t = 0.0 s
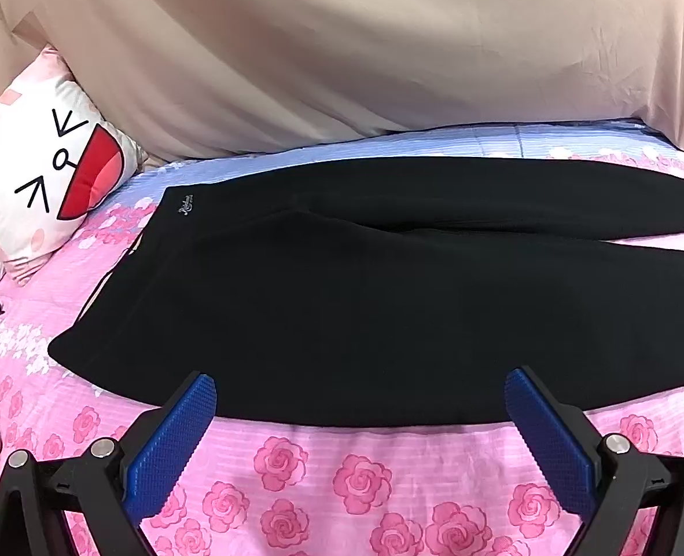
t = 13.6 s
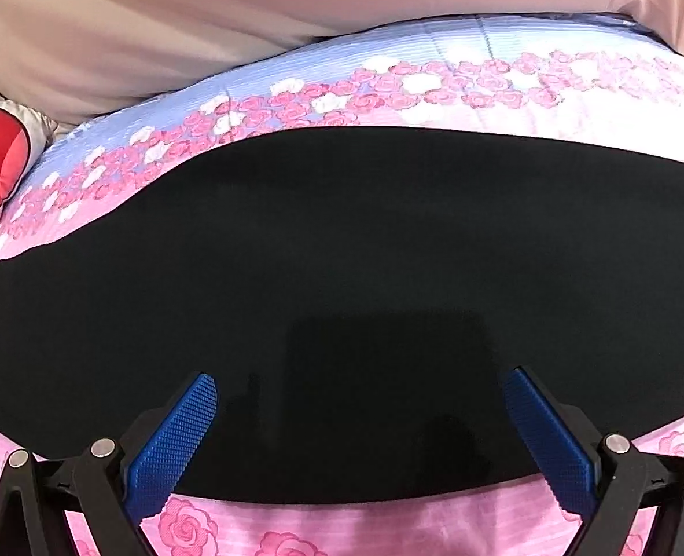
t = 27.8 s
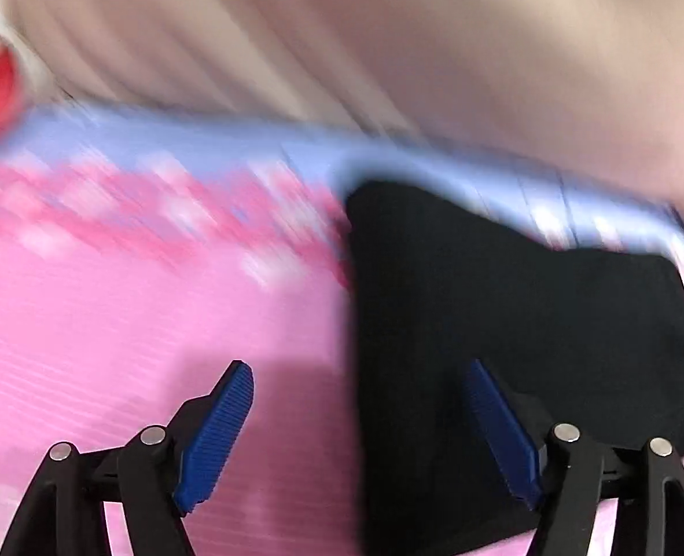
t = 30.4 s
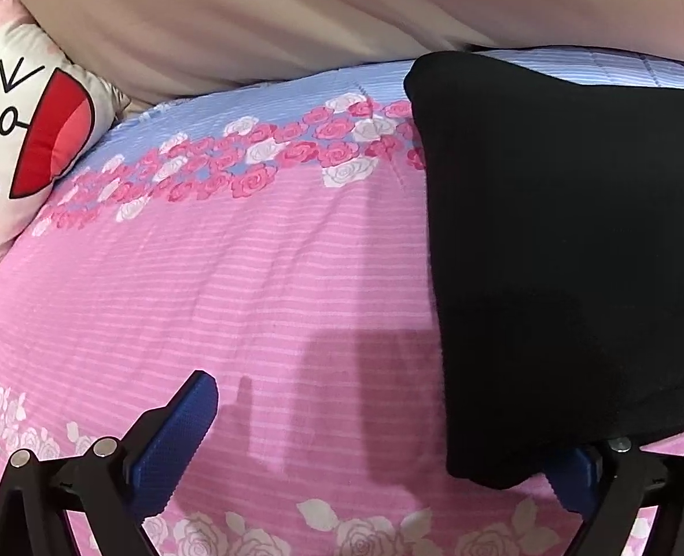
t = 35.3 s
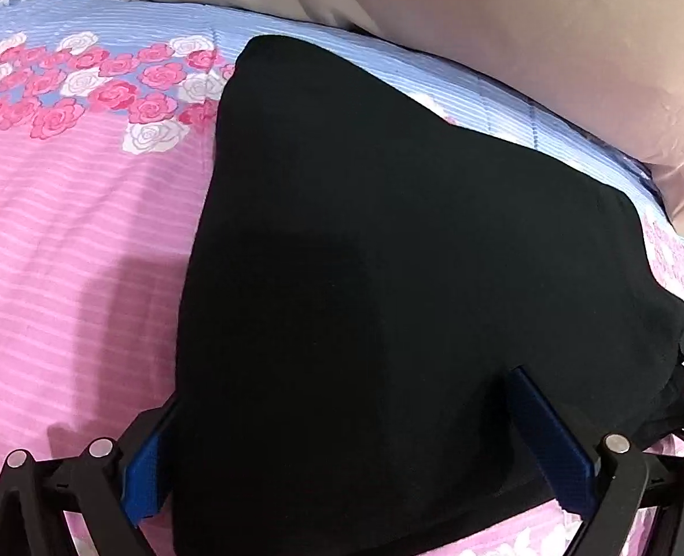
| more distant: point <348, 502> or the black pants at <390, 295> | The black pants at <390, 295> |
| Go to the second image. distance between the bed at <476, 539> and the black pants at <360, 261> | 6.1 inches |
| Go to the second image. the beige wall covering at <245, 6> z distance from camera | 12.5 inches |
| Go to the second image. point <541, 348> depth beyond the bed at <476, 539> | 1.8 inches |
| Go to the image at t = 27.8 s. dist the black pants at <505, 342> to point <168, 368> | 7.7 inches |
